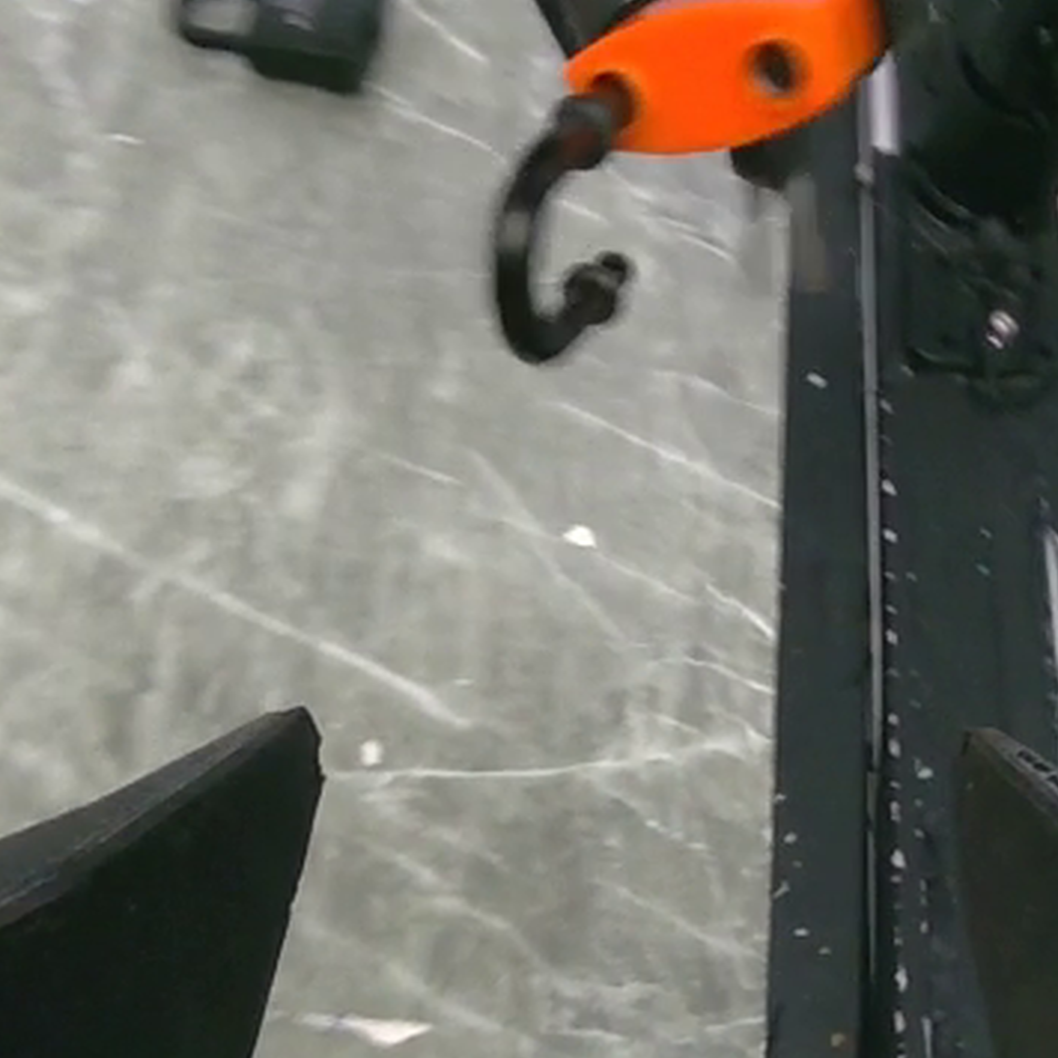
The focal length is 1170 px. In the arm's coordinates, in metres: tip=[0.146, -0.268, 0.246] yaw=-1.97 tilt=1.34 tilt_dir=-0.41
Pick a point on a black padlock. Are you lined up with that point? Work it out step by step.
Black padlock: pixel (314, 31)
Where the gripper would land if lowered vertically: (605, 1005)
Error right in the image ≈ -0.139 m
Error up in the image ≈ 0.378 m
Image right, in the arm's axes = (cos(yaw), sin(yaw)) = (cos(-1.97), sin(-1.97)) = (-0.389, -0.921)
Image up, in the arm's axes = (-sin(yaw), cos(yaw)) = (0.921, -0.389)
Move = error right × image right + error up × image up = -0.139 × (-0.389, -0.921) + 0.378 × (0.921, -0.389) = (0.402, -0.019) m
New position = tip + move = (0.146, -0.268) + (0.402, -0.019) = (0.548, -0.287) m
Length of the move = √(0.402² + (-0.019)²) = 0.402 m
Lined up (within 0.02 m)? 0.402 ≥ 0.02, so no
